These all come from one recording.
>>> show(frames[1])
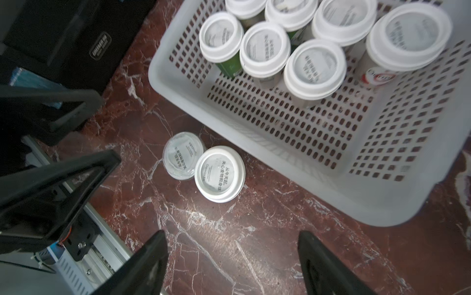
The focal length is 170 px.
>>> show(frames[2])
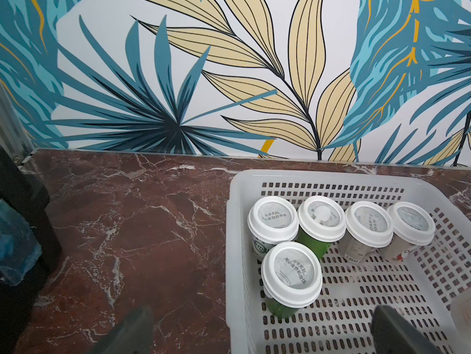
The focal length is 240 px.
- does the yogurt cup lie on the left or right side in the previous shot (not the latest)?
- Right
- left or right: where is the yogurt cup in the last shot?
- Right
